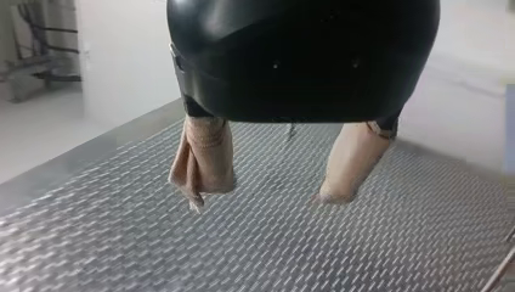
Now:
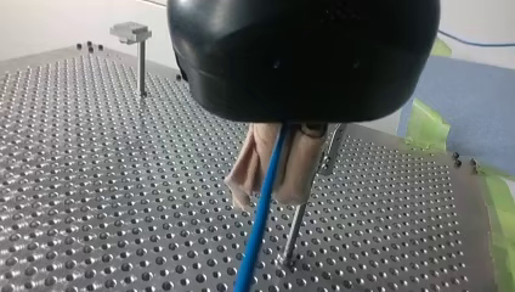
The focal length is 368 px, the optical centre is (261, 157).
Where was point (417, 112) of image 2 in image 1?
out of view
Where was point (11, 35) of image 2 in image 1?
[110, 50]
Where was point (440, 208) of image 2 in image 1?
out of view
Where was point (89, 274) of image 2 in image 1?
out of view
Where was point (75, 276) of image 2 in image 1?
out of view
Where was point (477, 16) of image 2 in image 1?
out of view
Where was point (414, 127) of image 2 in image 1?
out of view
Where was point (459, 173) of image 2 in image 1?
out of view
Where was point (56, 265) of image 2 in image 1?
out of view
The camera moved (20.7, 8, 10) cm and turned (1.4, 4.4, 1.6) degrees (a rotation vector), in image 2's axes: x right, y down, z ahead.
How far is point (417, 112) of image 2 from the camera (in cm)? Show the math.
Match in image 1: out of view, so can't triangulate
Depth by eye ≈ 67.7 cm
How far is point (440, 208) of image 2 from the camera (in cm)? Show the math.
Match in image 1: out of view, so can't triangulate
Depth by eye ≈ 48.2 cm
